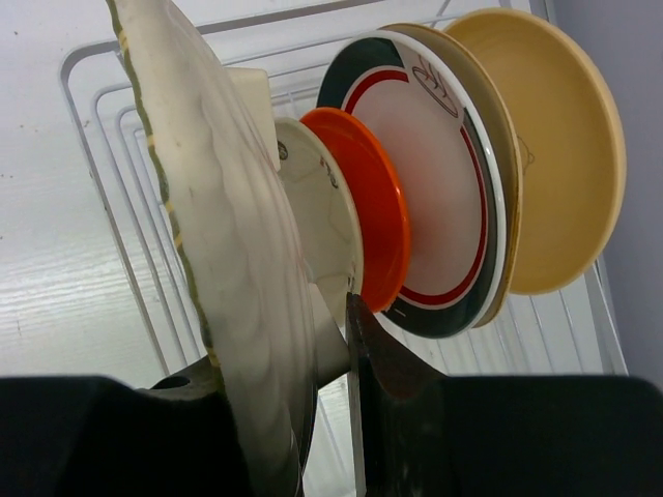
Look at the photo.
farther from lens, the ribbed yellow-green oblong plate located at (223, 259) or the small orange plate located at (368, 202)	The small orange plate.
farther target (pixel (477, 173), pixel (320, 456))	Pixel (320, 456).
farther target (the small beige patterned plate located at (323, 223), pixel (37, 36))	Pixel (37, 36).
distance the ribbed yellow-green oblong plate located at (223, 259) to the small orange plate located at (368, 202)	196 mm.
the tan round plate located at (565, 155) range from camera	233 mm.
